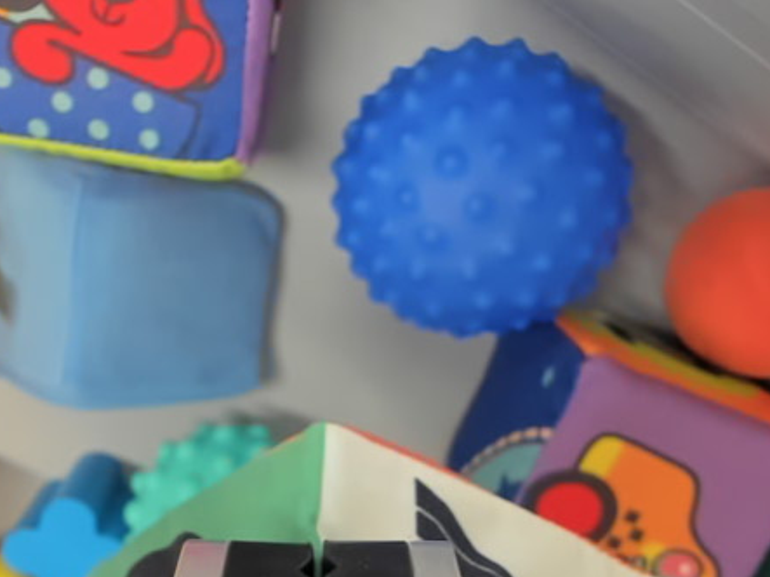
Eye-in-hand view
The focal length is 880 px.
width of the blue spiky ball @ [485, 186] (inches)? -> That'd be about 3.1 inches.
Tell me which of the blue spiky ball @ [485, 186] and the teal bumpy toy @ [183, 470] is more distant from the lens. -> The teal bumpy toy lies farther out.
